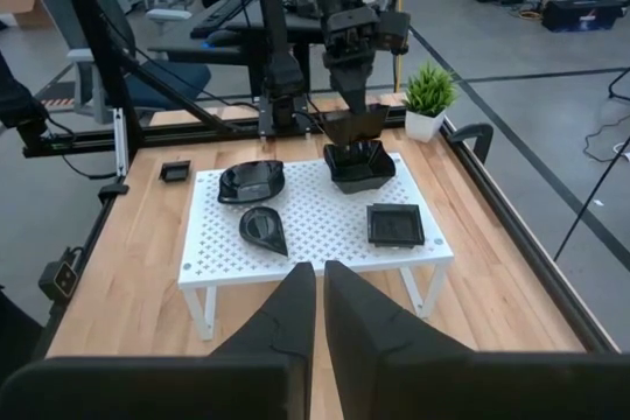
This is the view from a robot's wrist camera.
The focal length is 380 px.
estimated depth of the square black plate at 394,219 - 45.9cm
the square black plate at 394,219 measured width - 6.4cm
